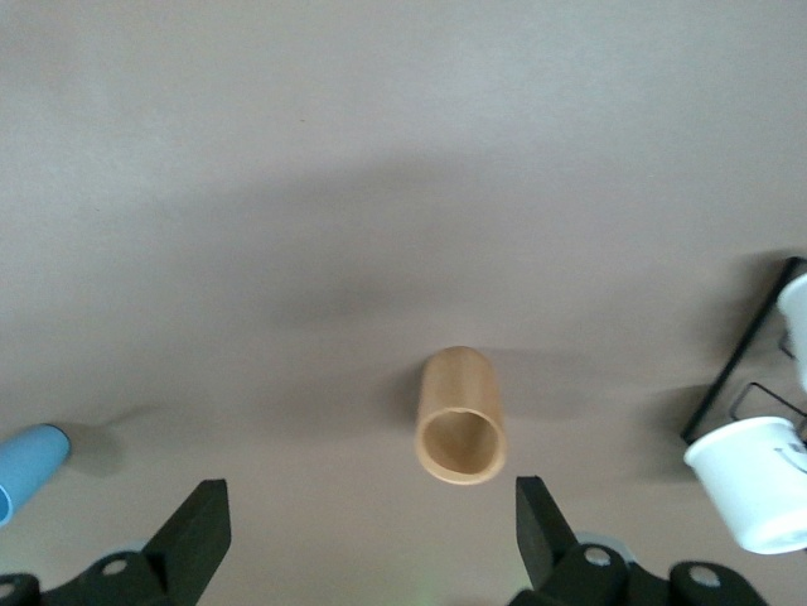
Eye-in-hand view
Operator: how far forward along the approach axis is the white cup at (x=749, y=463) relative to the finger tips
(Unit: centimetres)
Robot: roughly 23.5 centimetres
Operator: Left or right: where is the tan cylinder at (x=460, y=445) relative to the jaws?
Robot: right
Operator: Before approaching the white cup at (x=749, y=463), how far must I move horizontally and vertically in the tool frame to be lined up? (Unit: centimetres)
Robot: right 30.6 centimetres, then down 10.4 centimetres
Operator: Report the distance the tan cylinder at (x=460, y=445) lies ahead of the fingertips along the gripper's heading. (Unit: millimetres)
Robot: roughly 316 millimetres
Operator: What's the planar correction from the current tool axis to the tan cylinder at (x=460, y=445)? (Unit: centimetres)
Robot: right 6.9 centimetres, then down 11.9 centimetres
